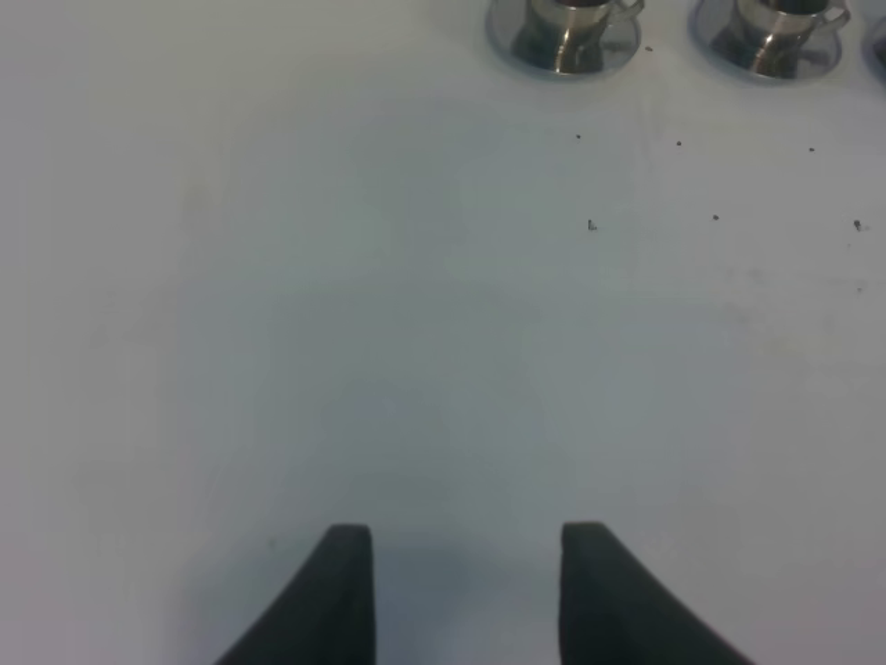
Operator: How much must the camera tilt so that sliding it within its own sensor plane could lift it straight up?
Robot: 56 deg.
